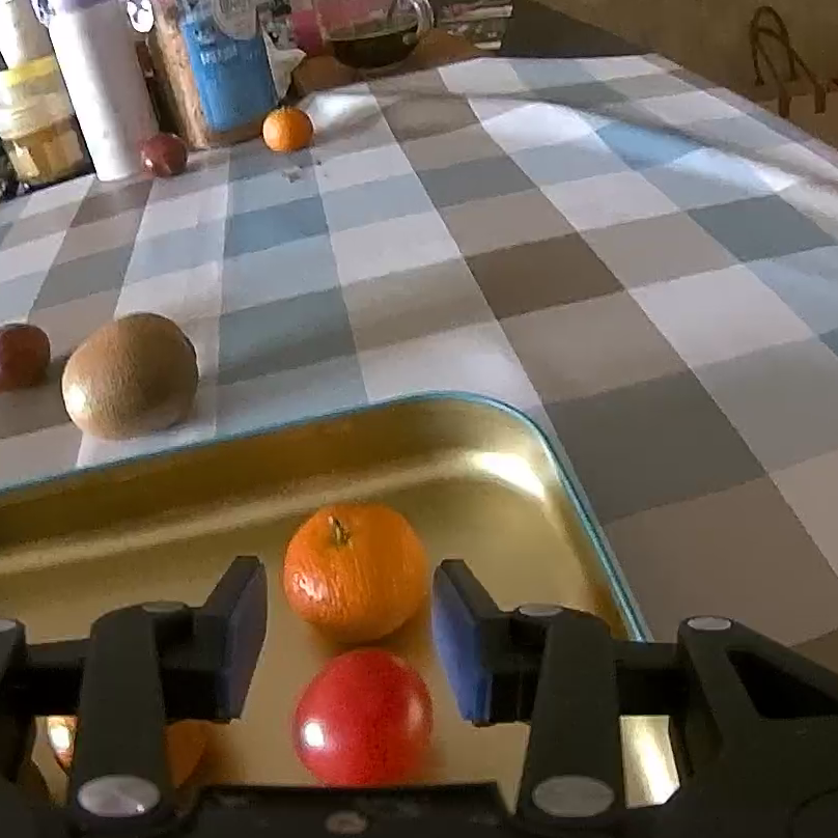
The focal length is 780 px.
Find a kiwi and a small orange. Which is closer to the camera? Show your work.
Kiwi: at (132, 376), depth ≈ 30.0 cm
Small orange: at (357, 568), depth ≈ 20.7 cm
Depths: 20.7 < 30.0
Answer: small orange
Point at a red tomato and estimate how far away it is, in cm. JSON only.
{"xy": [362, 714], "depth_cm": 14.9}
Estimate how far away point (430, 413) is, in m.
0.253
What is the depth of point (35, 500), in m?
0.261
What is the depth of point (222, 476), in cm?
26.2
